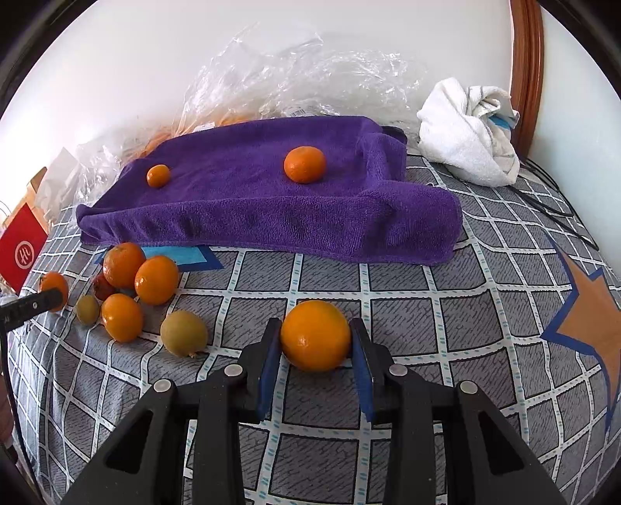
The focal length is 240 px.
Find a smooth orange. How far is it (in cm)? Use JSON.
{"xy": [315, 335], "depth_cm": 9.8}
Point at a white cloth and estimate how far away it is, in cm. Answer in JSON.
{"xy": [470, 131], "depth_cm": 17.7}
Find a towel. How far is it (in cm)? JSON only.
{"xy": [271, 202], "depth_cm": 14.6}
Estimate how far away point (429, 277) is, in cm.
14.0
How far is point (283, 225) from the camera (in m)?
0.154
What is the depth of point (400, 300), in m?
0.131
